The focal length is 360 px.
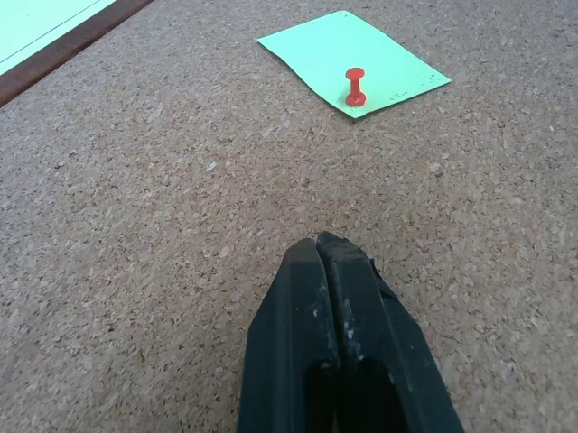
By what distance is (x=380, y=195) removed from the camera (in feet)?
0.379

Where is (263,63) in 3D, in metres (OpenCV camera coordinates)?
(-0.011, -0.071, 0.161)

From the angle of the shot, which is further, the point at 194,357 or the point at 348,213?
the point at 348,213

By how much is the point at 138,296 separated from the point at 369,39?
0.490 feet

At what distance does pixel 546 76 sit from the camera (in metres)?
0.143

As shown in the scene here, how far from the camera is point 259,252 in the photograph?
0.107 meters

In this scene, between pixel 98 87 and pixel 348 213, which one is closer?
pixel 348 213

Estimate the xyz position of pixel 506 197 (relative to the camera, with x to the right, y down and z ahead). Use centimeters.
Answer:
(6.9, -0.7, 11.2)

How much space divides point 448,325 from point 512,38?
0.471ft

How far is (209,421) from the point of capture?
0.272ft

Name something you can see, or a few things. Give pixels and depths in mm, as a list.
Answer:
- pin (354, 86): 131 mm
- note (379, 50): 160 mm

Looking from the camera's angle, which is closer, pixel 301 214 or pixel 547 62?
pixel 301 214

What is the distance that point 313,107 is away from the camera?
5.58 inches

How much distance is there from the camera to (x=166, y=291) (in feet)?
0.335

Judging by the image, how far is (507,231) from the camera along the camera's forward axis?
0.105 m

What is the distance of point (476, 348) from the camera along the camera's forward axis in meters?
0.087

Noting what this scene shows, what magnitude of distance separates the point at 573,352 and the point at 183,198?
11.7 cm

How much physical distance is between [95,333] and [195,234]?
0.039 m
